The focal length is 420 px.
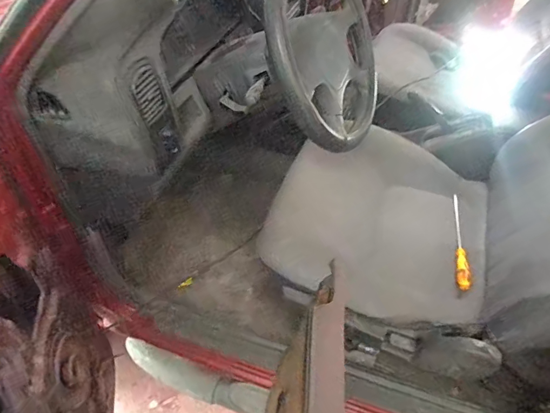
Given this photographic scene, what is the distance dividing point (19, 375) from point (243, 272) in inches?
25.02

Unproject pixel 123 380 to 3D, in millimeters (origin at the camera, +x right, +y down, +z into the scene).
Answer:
(-553, 638, 1547)

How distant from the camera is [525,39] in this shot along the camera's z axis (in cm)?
139.2

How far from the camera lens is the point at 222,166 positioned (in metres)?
1.269

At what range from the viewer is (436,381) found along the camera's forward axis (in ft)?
3.171

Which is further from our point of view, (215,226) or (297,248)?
(215,226)

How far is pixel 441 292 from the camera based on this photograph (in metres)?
0.959

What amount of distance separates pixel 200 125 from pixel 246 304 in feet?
1.618

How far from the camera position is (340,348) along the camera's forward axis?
55.4 cm

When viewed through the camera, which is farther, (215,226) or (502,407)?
(215,226)

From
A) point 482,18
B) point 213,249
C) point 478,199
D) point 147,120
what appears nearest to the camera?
point 147,120

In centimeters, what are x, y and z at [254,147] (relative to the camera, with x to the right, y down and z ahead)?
(-6.3, -17.8, 127.1)

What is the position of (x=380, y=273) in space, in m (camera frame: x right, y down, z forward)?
(0.234, 0.149, 0.937)

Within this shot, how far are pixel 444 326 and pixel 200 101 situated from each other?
68.8 cm

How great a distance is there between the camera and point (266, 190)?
1.291 m

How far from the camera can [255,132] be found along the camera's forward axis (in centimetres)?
125.6

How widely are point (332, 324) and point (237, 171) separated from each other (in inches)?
31.00

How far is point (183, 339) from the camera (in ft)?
3.504

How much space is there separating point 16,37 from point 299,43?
0.470 metres

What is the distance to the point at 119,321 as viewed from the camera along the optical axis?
1.120m

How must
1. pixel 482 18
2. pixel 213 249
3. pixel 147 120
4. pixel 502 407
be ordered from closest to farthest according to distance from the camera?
pixel 147 120 < pixel 502 407 < pixel 213 249 < pixel 482 18

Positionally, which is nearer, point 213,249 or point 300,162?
point 300,162

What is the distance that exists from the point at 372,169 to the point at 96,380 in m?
0.790
